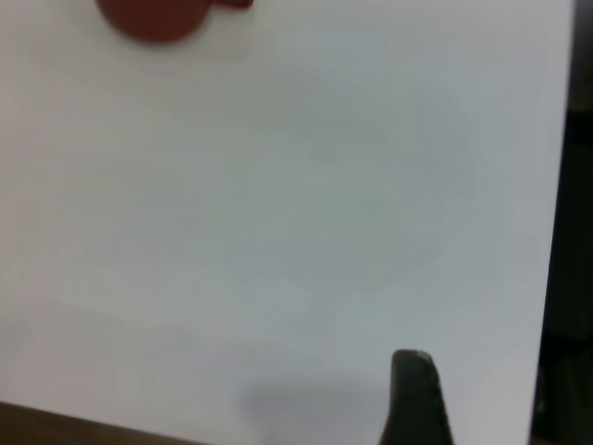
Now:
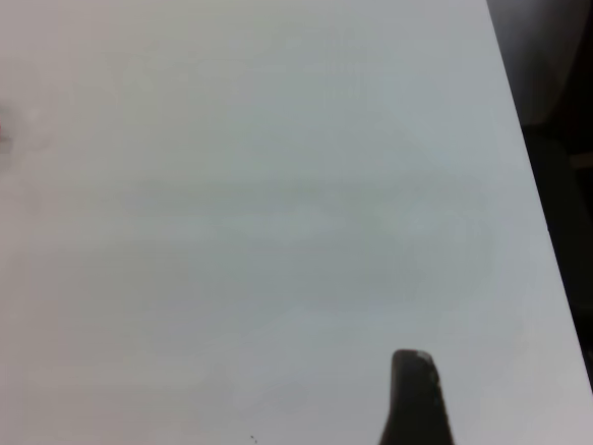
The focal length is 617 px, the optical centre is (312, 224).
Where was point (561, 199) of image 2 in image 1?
[573, 211]
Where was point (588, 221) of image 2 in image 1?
[590, 241]
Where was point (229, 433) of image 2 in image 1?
[181, 386]
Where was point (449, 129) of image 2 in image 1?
[489, 128]
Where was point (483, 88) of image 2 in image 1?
[541, 90]
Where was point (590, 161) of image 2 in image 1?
out of view
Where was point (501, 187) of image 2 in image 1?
[520, 209]
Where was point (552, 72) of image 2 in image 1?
out of view
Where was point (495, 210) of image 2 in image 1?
[505, 232]
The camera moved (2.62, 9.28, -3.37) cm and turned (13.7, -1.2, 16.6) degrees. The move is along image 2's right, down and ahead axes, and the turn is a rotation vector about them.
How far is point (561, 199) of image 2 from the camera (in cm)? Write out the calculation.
Match in image 1: (573, 211)
Lens distortion: small
With the camera's turn undone = (573, 211) rotated by (-13.7, 1.2, -16.6) degrees = (597, 281)
Shift in y = 281 - 199 = 82 px
Pixels from centre = 281 - 224 = 57 px
Depth = (focal length * move down - pixels from centre * move ahead) / shift = (617 * 9.28 - 57 * (-3.37)) / 82 = (5725.76 - (-192.09)) / 82 = 5917.85 / 82 = 72.2 cm
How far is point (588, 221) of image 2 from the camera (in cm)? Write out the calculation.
Match in image 1: (590, 241)
Lens distortion: small
With the camera's turn undone = (590, 241) rotated by (-13.7, 1.2, -16.6) degrees = (626, 305)
Shift in y = 305 - 221 = 84 px
Pixels from centre = 305 - 224 = 81 px
Depth = (focal length * move down - pixels from centre * move ahead) / shift = (617 * 9.28 - 81 * (-3.37)) / 84 = (5725.76 - (-272.97)) / 84 = 5998.73 / 84 = 71.4 cm
